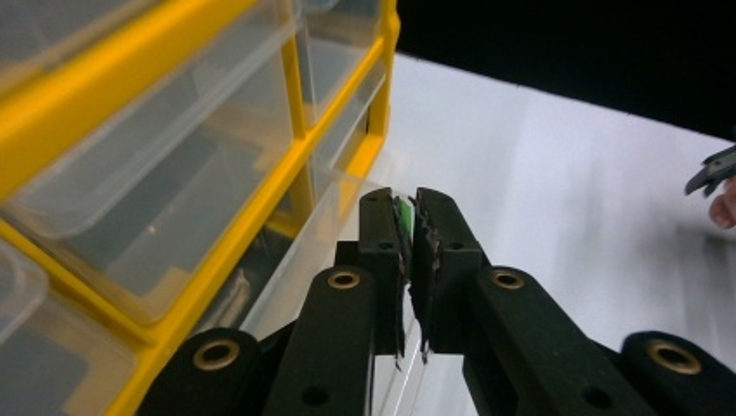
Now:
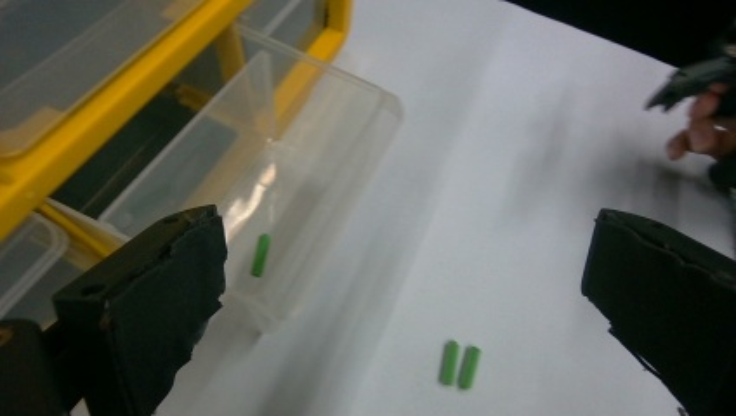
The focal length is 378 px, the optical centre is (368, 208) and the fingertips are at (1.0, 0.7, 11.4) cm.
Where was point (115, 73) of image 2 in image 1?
[225, 231]
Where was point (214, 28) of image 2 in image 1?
[293, 172]
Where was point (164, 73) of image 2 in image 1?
[258, 222]
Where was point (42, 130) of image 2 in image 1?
[175, 293]
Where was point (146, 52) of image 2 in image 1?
[246, 206]
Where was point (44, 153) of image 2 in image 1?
[176, 312]
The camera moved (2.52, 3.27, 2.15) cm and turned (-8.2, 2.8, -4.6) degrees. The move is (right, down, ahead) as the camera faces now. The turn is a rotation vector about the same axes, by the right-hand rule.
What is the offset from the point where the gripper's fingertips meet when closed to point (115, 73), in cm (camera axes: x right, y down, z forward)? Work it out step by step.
In image 1: (225, 231)
Lens distortion: small
Without the rotation = (225, 231) rotated by (8.2, -2.8, 4.6) degrees = (204, 164)
Shift in y = 164 - 73 = 91 px
Pixels from centre = 164 - 208 = -44 px
Depth = (focal length * move down - pixels from centre * move ahead) / shift = (378 * 3.27 - (-44) * 2.15) / 91 = (1236.06 - (-94.6)) / 91 = 1330.66 / 91 = 14.6 cm
Right of the camera ~ -9.9 cm
Down from the camera ~ -5.3 cm
From the fingertips = (right, down, depth) - fingertips = (-9.9, -5.3, 14.6) - (1.0, 0.7, 11.4) = (-10.9, -6.0, 3.2) cm
Between the fingers? no
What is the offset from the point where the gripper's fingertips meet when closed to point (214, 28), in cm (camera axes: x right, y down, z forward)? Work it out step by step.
In image 1: (293, 172)
Lens distortion: small
Without the rotation = (293, 172) rotated by (8.2, -2.8, 4.6) degrees = (277, 109)
Shift in y = 109 - 28 = 81 px
Pixels from centre = 109 - 208 = -99 px
Depth = (focal length * move down - pixels from centre * move ahead) / shift = (378 * 3.27 - (-99) * 2.15) / 81 = (1236.06 - (-212.85)) / 81 = 1448.91 / 81 = 17.9 cm
Right of the camera = (x - centre x) * depth / focal length = (214 - 368) * 17.9 / 378 = -7.3 cm
Down from the camera = (y - centre y) * depth / focal length = (28 - 208) * 17.9 / 378 = -8.5 cm
From the fingertips = (right, down, depth) - fingertips = (-7.3, -8.5, 17.9) - (1.0, 0.7, 11.4) = (-8.3, -9.2, 6.5) cm
Between the fingers? no
